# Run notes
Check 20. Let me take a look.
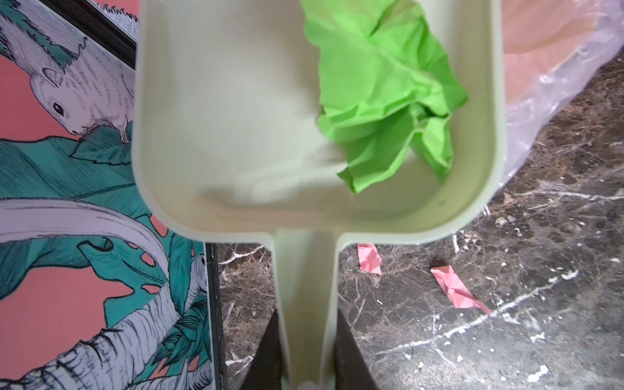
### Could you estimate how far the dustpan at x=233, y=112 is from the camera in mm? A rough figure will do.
I'd estimate 99 mm.

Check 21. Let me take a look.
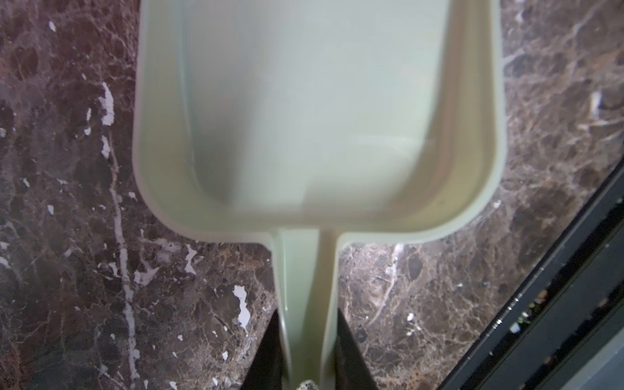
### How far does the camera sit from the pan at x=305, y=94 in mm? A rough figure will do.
Roughly 100 mm from the viewpoint.

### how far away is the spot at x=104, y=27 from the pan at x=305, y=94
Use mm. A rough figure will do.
Looks like 111 mm.

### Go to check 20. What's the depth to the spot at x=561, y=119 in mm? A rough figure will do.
Somewhere near 373 mm.

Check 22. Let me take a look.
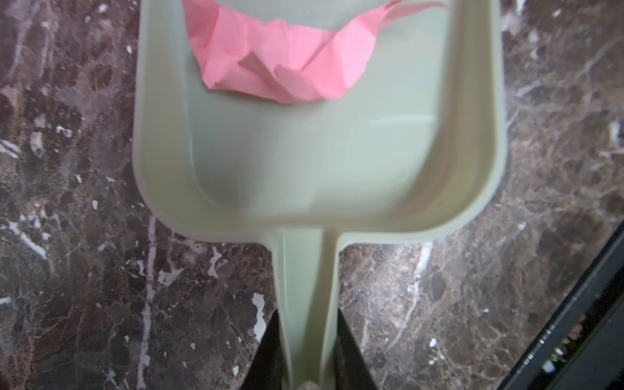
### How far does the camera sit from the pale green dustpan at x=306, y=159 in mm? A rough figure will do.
Estimated at 110 mm.

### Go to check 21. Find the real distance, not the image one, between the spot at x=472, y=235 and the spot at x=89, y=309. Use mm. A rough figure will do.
The distance is about 257 mm.

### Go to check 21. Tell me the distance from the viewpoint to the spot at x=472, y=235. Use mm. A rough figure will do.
It's about 128 mm away.

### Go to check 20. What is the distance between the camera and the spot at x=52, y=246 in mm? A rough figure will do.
The camera is 265 mm from the spot at x=52, y=246.

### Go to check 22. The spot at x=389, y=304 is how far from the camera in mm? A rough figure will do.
140 mm, roughly.

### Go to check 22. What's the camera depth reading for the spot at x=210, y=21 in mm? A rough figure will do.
106 mm.

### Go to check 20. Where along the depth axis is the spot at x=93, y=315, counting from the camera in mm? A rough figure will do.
Maybe 293 mm.

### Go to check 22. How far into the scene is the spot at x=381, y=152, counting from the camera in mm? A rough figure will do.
About 107 mm from the camera.

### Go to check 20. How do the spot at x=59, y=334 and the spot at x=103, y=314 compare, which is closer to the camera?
That's the spot at x=59, y=334.

